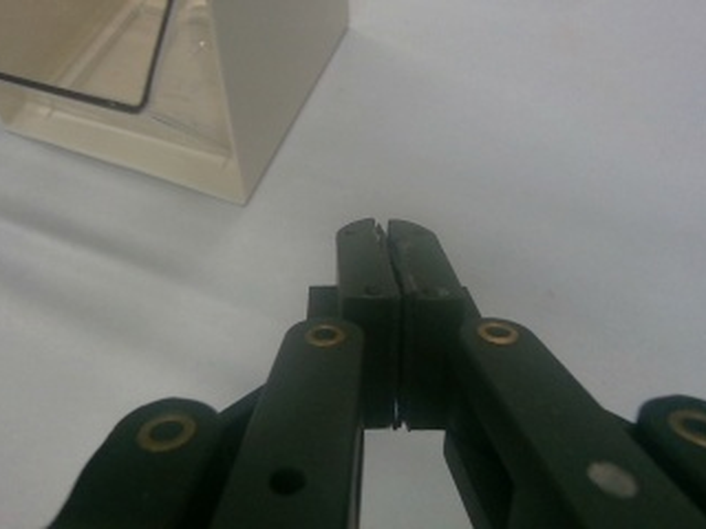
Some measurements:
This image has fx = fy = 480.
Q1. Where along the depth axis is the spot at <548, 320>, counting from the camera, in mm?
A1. Estimated at 185 mm.

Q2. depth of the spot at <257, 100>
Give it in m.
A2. Around 0.193 m.

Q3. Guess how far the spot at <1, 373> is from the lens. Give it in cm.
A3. It's about 18.0 cm away.

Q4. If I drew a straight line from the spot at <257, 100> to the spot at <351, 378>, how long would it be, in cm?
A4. Straight line: 15.5 cm.

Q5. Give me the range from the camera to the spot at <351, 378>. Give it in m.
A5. The camera is 0.068 m from the spot at <351, 378>.

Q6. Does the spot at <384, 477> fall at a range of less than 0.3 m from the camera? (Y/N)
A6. Y

